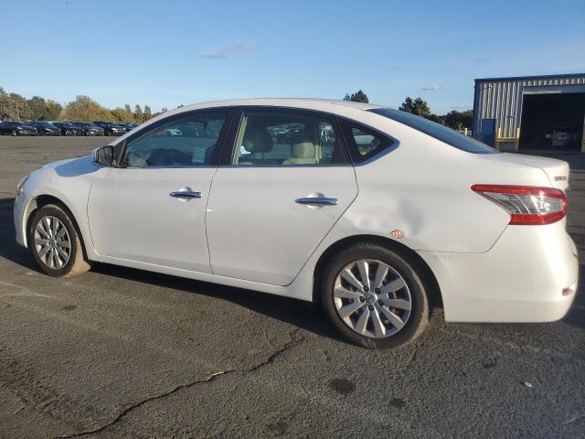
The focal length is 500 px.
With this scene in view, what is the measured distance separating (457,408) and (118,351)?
2.19m

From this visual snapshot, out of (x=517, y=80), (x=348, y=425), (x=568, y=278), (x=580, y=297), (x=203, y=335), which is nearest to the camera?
(x=348, y=425)

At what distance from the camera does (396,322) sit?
3.36 metres

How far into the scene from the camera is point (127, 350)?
3.42 meters

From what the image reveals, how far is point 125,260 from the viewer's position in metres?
4.42

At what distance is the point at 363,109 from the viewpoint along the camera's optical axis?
12.3 feet

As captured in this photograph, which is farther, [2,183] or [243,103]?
[2,183]

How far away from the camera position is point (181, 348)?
3.46m

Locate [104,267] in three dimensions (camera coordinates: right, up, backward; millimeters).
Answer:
(-1956, -500, -5242)

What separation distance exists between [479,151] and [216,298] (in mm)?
2463

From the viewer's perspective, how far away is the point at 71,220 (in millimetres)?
4684

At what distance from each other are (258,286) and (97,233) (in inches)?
65.9

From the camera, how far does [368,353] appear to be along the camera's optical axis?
341 centimetres

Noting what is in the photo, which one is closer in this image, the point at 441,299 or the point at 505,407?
the point at 505,407

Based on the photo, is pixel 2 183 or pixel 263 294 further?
pixel 2 183

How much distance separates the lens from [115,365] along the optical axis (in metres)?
3.23

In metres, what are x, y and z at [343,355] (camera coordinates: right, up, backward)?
(0.34, -0.91, -3.38)

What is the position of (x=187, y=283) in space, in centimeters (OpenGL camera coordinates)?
(-99, -61, -476)

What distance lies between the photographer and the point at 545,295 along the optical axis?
9.95ft

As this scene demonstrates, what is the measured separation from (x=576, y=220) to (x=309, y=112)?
5964mm

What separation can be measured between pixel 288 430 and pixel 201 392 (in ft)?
2.01

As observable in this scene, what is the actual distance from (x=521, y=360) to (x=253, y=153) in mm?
2374

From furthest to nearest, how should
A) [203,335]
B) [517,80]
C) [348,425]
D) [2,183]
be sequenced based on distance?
1. [517,80]
2. [2,183]
3. [203,335]
4. [348,425]
